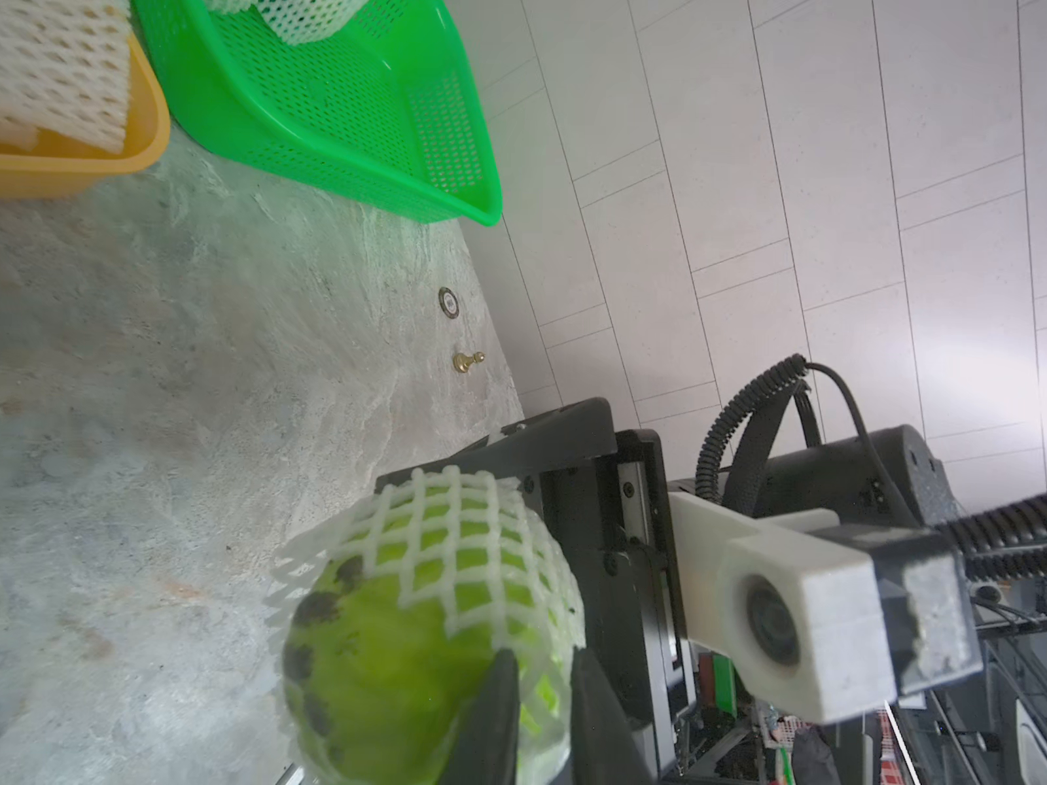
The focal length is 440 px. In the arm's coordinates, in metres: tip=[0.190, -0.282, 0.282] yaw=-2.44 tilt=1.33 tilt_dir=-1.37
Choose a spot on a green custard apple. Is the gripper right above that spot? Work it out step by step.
Green custard apple: pixel (378, 666)
Where the gripper would land: (24, 683)
Gap right in the image ≈ -0.020 m (as if seen from straight overhead; perspective puts the point's pixel right of the landing spot)
Gap up in the image ≈ -0.001 m
Image right, in the arm's axes = (cos(yaw), sin(yaw)) = (cos(-2.44), sin(-2.44)) = (-0.764, -0.645)
Image up, in the arm's axes = (-sin(yaw), cos(yaw)) = (0.645, -0.764)
Move = gap right × image right + gap up × image up = -0.020 × (-0.764, -0.645) + (-0.001) × (0.645, -0.764) = (0.015, 0.014) m
Target = tip + move = (0.190, -0.282) + (0.015, 0.014) = (0.205, -0.268) m
Distance to move = √(0.015² + 0.014²) = 0.021 m
Lined up (within 0.02 m)? 0.021 ≥ 0.02, so no
